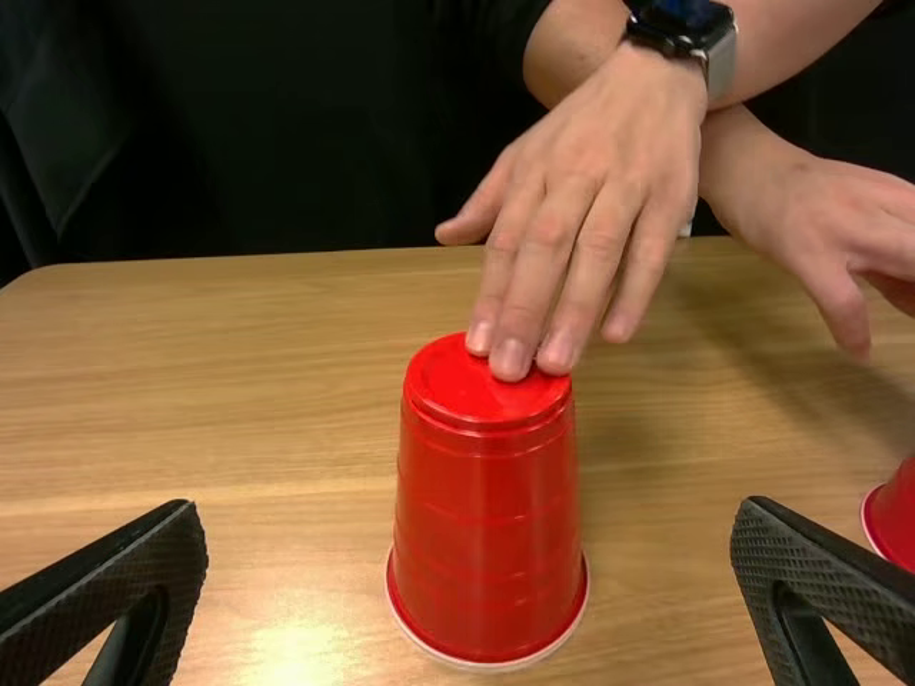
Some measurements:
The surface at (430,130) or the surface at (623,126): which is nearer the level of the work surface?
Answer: the surface at (430,130)
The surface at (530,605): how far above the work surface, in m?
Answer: about 0.031 meters
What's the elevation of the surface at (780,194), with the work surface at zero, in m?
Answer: about 0.144 meters
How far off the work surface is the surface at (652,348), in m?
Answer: about 0.000 meters
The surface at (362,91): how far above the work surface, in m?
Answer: about 0.151 meters
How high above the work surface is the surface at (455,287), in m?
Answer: about 0.000 meters
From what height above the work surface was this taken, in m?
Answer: about 0.230 meters
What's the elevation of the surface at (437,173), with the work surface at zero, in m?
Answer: about 0.061 meters
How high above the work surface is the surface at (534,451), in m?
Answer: about 0.098 meters
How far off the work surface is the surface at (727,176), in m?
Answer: about 0.146 meters
